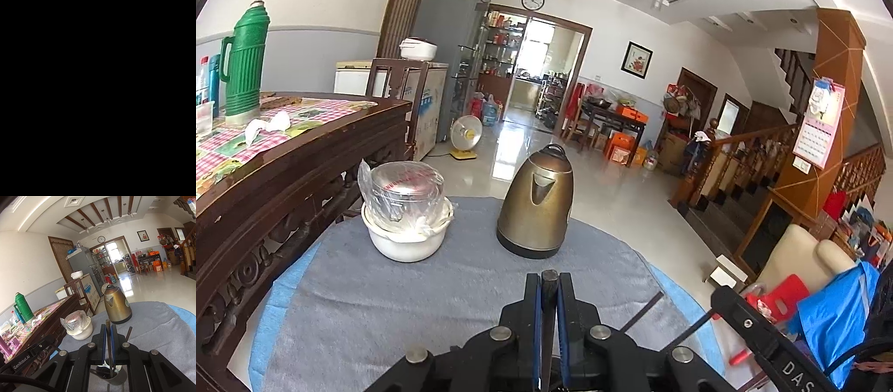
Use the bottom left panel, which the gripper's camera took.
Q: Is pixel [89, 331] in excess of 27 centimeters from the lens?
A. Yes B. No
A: A
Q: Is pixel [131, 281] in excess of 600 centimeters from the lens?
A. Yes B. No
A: B
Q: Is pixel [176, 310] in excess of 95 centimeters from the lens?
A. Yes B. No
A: B
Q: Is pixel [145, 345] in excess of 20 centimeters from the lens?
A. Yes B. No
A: A
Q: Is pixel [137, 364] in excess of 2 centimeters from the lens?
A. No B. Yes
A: B
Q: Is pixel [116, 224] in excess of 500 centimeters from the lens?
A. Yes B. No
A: B
